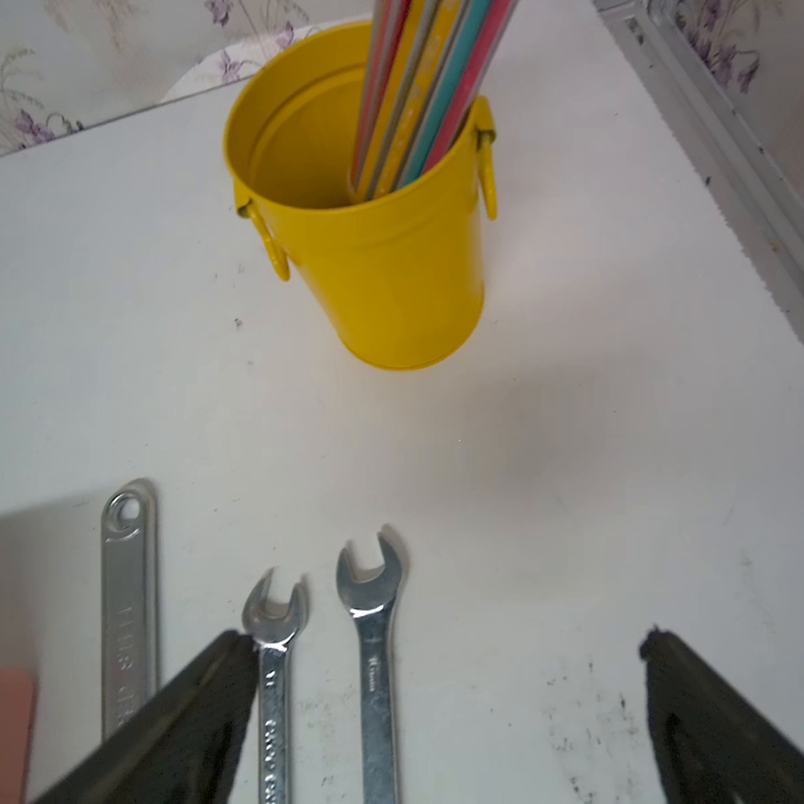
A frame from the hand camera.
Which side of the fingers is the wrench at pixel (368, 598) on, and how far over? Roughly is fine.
3 centimeters left.

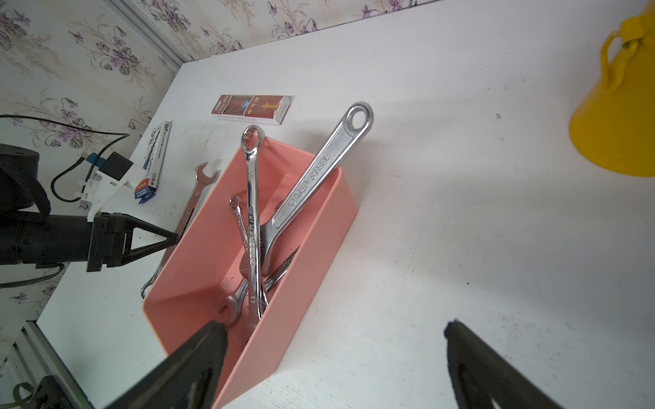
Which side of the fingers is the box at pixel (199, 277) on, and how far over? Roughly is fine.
18 centimeters left.

